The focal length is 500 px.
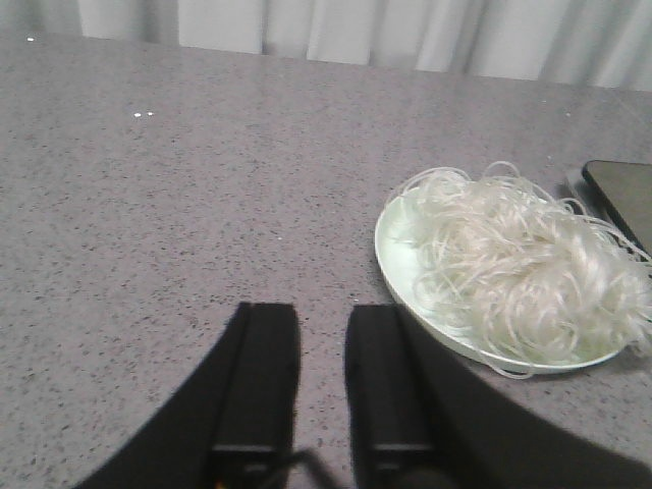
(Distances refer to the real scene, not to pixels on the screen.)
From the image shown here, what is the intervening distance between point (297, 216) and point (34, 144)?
0.239m

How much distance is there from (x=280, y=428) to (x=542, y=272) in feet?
0.816

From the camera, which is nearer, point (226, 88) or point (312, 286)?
point (312, 286)

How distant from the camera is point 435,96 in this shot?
60.4 cm

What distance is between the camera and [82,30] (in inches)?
24.39

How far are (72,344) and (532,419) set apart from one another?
279 mm

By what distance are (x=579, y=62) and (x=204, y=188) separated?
1.846 ft

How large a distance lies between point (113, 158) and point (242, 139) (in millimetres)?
116

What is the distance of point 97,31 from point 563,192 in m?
0.563

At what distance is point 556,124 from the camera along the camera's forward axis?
580mm

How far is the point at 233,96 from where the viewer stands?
1.786 ft

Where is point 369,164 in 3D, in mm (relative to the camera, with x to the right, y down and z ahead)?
(40, -54, 468)

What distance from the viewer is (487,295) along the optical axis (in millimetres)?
294

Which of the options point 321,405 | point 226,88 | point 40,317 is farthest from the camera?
point 226,88

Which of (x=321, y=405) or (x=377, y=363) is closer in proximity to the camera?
(x=377, y=363)

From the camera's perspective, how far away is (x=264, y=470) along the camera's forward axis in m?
0.069

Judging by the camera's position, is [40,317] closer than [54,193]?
Yes

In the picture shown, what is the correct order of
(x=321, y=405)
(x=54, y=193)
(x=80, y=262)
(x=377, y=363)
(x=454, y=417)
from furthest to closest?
1. (x=54, y=193)
2. (x=80, y=262)
3. (x=321, y=405)
4. (x=377, y=363)
5. (x=454, y=417)

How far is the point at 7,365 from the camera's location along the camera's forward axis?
271 mm

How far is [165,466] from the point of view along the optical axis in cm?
6.3

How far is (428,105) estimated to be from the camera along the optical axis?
22.91 inches

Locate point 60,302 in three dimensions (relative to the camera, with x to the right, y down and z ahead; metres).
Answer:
(-0.163, 0.049, 0.308)

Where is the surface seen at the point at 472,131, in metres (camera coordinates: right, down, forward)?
(0.157, -0.097, 0.542)
